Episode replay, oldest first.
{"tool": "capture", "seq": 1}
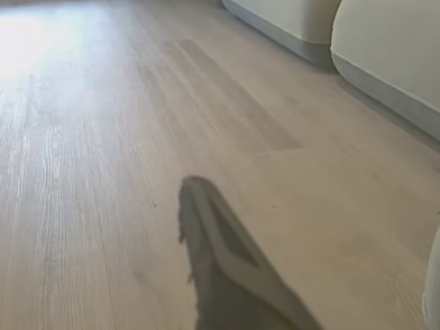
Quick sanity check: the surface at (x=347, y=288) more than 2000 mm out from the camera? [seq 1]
no
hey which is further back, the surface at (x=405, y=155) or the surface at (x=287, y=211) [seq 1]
The farther one is the surface at (x=405, y=155).
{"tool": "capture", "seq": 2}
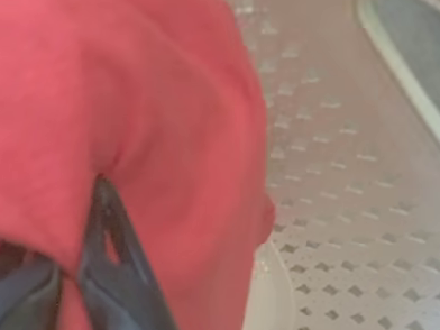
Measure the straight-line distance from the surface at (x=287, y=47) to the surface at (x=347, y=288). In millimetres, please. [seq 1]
Around 1368 mm, point to point.
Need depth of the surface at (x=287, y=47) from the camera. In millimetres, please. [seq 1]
The camera is 2186 mm from the surface at (x=287, y=47).
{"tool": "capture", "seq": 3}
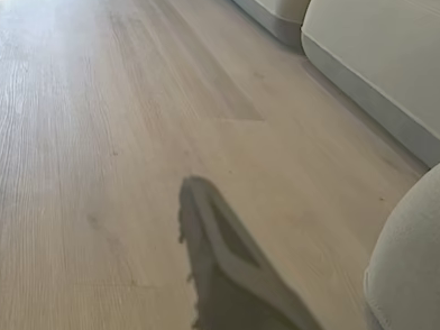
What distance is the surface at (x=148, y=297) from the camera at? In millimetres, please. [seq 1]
The surface at (x=148, y=297) sits about 920 mm away.
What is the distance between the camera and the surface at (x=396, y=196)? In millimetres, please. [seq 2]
Roughly 234 mm from the viewpoint.
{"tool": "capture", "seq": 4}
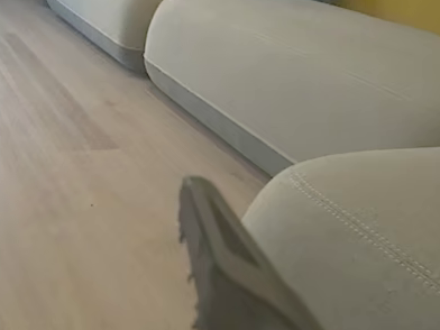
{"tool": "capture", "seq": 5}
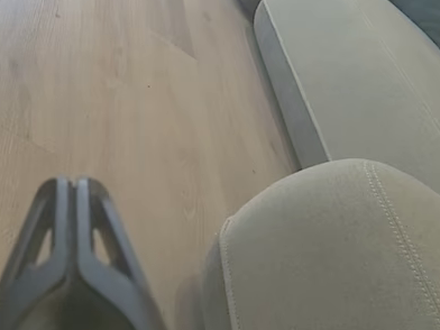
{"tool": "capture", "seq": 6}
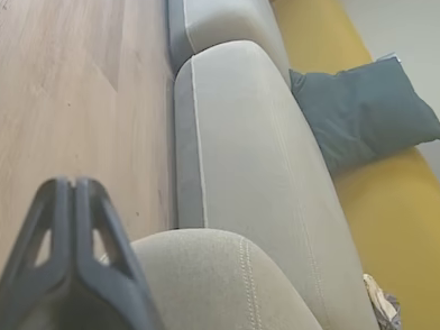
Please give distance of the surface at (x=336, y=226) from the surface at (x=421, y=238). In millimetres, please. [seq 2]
~41 mm
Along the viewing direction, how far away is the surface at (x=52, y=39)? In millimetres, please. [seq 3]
The depth is 1681 mm.
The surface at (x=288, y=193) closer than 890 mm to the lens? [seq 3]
no
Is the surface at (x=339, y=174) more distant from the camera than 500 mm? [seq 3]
yes
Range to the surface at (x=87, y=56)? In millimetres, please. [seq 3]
I'd say 1599 mm.
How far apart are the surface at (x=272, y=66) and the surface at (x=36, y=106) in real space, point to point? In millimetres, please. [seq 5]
Somewhere around 947 mm.
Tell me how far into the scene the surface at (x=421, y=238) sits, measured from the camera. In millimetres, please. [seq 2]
236 mm or so.
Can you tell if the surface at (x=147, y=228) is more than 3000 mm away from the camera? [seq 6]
no
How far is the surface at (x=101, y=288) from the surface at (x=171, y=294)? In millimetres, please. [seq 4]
It's about 118 mm.
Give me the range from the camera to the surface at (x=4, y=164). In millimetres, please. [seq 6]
The surface at (x=4, y=164) sits about 856 mm away.
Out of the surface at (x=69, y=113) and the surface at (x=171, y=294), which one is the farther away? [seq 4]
My answer is the surface at (x=69, y=113).
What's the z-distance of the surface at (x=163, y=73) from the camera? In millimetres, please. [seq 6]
Roughly 1899 mm.
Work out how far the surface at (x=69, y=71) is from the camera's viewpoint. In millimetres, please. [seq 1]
Roughly 2028 mm from the viewpoint.
